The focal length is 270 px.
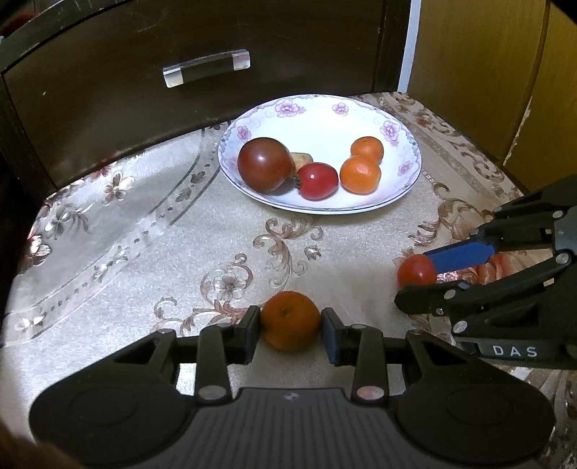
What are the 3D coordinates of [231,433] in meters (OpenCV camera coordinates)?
(-0.012, 0.038, 0.045)

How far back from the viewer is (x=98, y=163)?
0.25 m

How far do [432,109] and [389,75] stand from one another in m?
0.57

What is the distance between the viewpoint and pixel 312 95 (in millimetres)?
265

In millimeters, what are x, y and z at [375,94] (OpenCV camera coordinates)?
(119, -218, 318)

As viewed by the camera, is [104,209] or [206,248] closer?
[206,248]

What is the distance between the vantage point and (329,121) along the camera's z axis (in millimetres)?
269

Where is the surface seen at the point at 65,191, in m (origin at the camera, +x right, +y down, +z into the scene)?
(-0.270, -0.070, 0.231)

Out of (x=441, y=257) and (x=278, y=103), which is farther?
(x=278, y=103)

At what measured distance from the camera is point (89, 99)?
18.6cm

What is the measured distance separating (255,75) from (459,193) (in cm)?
25.2

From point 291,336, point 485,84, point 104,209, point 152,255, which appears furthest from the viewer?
point 485,84

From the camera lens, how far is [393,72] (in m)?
0.30

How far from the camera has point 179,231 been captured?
0.21m

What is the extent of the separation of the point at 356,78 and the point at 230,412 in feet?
1.23

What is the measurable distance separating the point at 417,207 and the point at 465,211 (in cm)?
5.4

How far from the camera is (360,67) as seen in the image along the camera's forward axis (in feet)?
0.94

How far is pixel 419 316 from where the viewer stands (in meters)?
0.16

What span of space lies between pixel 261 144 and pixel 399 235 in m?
0.13

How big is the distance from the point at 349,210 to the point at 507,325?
0.390 feet

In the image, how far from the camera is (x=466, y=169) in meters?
0.24

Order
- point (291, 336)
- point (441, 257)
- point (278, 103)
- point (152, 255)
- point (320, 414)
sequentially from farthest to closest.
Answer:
point (278, 103) > point (152, 255) > point (441, 257) > point (291, 336) > point (320, 414)
